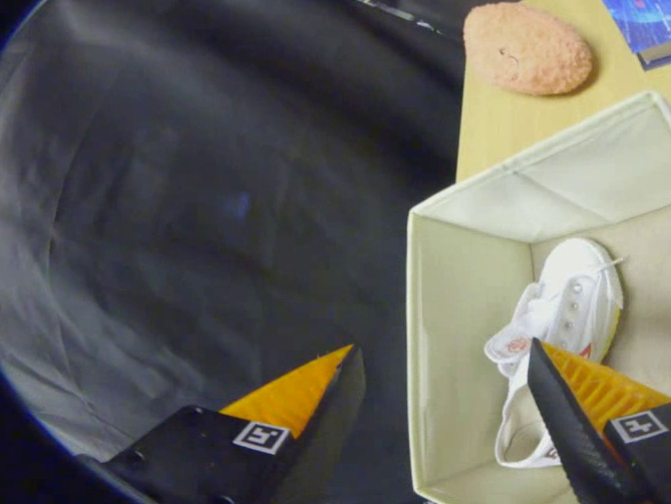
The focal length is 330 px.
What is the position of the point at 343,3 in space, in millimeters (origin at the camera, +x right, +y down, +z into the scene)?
(-44, -590, 514)

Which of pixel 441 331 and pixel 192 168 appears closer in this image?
pixel 441 331

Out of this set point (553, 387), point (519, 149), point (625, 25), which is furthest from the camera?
point (519, 149)

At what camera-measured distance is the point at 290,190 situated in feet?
1.779

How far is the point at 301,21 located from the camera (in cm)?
50.4

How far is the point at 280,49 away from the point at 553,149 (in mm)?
588

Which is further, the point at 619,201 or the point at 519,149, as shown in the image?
the point at 519,149

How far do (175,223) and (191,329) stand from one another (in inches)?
7.36

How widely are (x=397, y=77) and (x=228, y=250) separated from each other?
487mm

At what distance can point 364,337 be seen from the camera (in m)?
0.571

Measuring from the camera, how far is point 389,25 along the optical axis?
54.8 cm

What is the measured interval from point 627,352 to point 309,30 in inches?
29.52

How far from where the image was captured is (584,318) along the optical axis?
189mm

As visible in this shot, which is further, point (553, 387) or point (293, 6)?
point (293, 6)

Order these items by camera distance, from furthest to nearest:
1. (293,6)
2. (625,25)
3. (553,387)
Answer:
(293,6) → (625,25) → (553,387)

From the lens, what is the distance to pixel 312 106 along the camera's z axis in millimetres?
548

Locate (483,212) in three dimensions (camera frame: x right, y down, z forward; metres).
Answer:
(0.106, -0.033, 0.218)

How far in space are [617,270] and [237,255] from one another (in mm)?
505

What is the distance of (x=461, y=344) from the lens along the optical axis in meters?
0.231

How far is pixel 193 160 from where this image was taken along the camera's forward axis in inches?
19.31

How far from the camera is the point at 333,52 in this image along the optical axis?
0.537m

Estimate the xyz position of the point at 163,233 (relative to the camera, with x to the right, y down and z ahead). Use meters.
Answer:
(-0.282, -0.026, 0.479)

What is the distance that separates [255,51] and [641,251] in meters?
0.680
